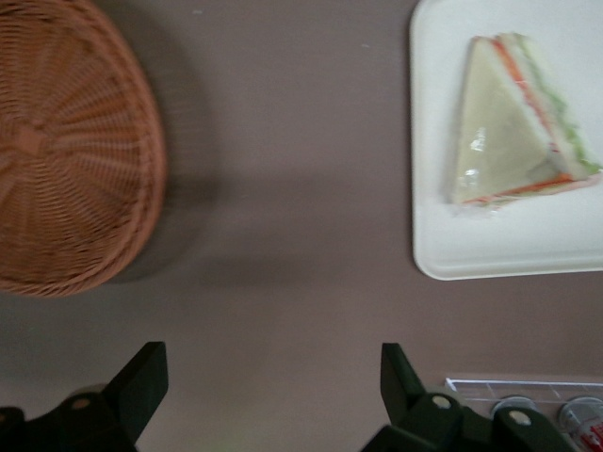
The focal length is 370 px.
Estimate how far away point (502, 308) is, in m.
0.385
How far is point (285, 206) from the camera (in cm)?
36.5
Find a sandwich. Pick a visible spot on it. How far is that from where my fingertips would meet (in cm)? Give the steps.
Where the fingertips would meet: at (277, 347), depth ≈ 16.3 cm
Sandwich: at (517, 128), depth ≈ 31.3 cm
Forward = object depth - fingertip depth = 31.3 - 16.3 = 15.0 cm
Right of the fingertips ≈ 19.6 cm
Down from the fingertips ≈ -14.1 cm
Total distance = √(forward² + right² + down²) = √(15.0² + 19.6² + (-14.1)²) = 28.4 cm
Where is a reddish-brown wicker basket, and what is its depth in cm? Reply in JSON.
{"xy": [65, 152], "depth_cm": 34.8}
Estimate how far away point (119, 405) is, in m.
0.112
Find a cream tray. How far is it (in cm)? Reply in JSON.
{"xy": [499, 249], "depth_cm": 36.1}
